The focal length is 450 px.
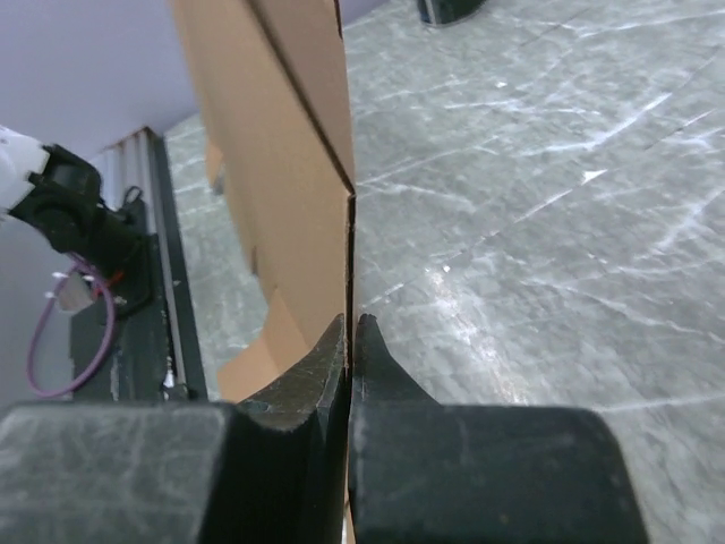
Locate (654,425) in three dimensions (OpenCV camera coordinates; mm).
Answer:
(187, 103, 291)

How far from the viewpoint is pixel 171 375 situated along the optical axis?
44.7 centimetres

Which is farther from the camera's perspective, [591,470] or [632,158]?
[632,158]

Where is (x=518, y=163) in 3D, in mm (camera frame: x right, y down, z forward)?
(149, -107, 448)

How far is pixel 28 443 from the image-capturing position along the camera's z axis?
32 millimetres

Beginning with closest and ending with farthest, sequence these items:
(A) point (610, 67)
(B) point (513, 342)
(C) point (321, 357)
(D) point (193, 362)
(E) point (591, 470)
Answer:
(E) point (591, 470) → (C) point (321, 357) → (B) point (513, 342) → (D) point (193, 362) → (A) point (610, 67)

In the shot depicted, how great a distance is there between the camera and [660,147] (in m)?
0.404

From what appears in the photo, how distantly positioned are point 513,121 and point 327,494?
19.25 inches

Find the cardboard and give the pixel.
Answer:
[279, 170]

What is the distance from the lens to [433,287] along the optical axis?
0.403 m

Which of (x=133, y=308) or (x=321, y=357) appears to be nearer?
(x=321, y=357)

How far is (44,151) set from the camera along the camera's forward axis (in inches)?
18.09

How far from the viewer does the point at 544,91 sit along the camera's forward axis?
492mm

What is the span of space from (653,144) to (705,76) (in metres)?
0.100

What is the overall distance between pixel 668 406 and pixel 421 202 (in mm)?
275

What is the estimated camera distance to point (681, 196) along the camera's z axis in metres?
0.372

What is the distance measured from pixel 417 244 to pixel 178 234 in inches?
12.74

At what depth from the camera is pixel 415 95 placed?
0.563 m
